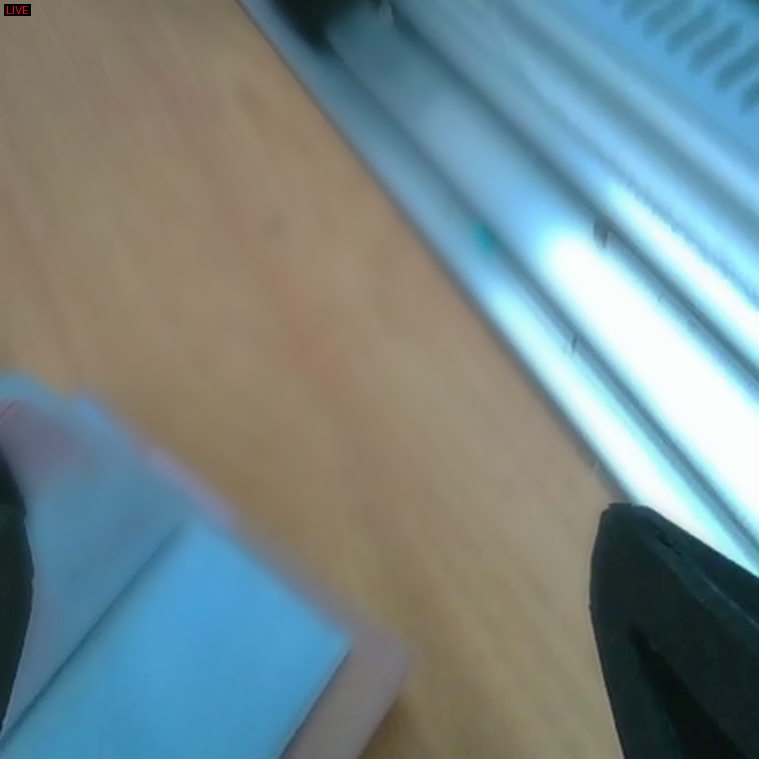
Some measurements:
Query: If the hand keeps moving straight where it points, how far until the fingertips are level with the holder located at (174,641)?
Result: 2.3 inches
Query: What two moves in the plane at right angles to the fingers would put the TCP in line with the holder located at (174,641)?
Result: left: 1.3 inches, then down: 3.6 inches
